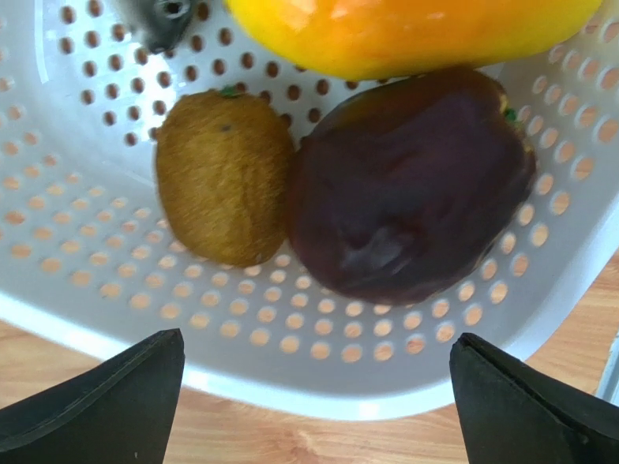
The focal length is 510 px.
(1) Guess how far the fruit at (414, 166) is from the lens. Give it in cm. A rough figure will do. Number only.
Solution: 15
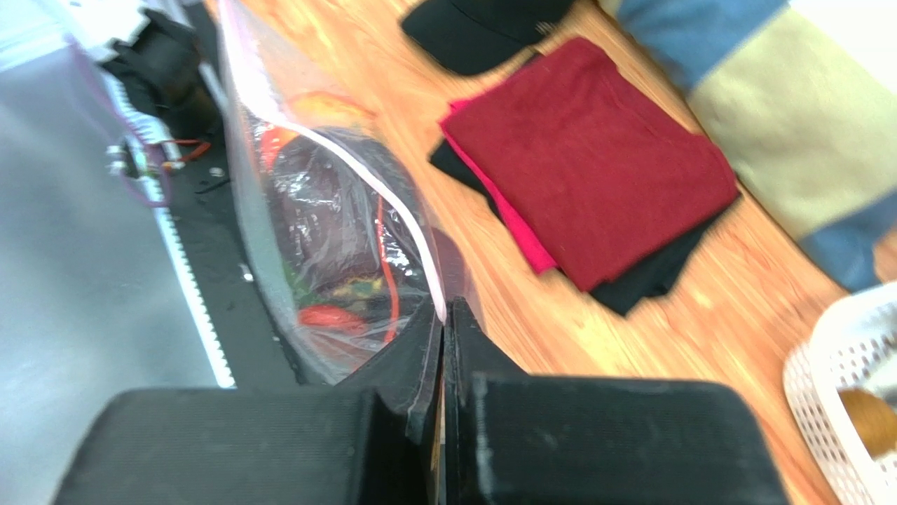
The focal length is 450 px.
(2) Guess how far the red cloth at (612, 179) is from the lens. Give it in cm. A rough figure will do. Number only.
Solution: 47
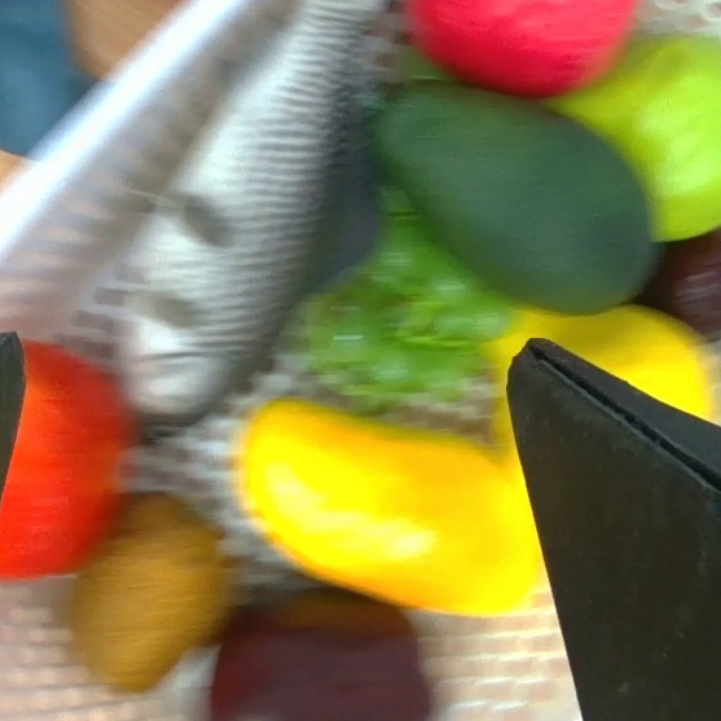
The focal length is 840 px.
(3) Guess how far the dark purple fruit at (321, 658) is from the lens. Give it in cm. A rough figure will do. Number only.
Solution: 27
